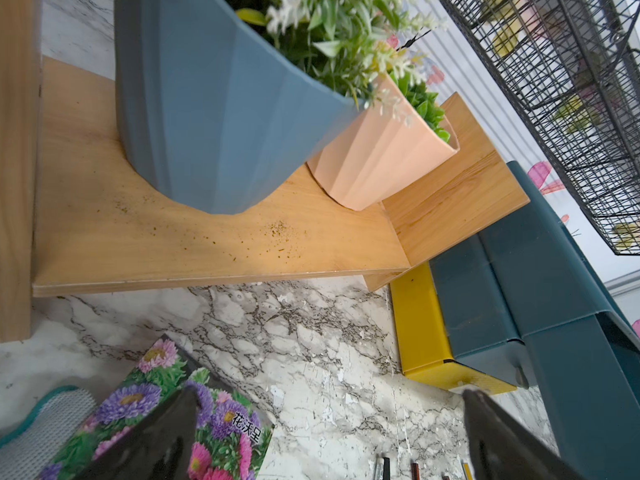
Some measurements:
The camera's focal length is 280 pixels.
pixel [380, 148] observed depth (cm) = 24.9
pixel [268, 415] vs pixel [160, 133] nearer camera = pixel [160, 133]
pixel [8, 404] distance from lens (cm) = 15.4
